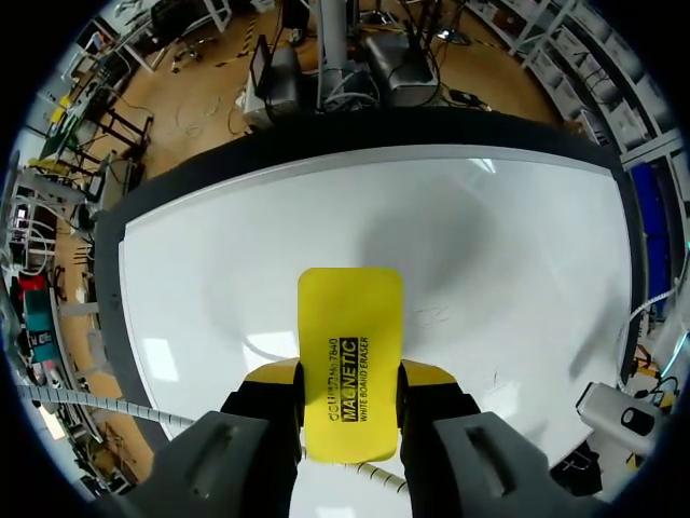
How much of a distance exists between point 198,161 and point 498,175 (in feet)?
1.089

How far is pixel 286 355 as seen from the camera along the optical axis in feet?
0.614

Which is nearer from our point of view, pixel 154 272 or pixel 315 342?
pixel 315 342

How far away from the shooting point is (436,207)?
0.189m

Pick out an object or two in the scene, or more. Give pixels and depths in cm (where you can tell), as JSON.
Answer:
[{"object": "eraser", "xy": [350, 336], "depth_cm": 9.2}, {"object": "probe", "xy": [620, 408]}]

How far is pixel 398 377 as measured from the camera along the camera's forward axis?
0.089 m

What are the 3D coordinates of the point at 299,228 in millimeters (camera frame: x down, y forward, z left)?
(-31, 191, 44)

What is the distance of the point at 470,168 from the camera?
190 mm

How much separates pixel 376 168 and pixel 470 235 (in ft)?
0.346

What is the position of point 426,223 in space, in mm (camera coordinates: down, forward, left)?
(-35, 189, -66)

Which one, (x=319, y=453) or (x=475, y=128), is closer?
(x=319, y=453)

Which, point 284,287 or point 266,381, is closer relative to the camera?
point 266,381

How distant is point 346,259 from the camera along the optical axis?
0.621 ft

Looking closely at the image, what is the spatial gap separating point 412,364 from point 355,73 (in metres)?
0.987

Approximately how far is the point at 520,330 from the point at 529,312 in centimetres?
2.3

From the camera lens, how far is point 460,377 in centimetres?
18.3

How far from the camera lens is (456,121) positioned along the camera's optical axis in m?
0.195

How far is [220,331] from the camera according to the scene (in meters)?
0.189
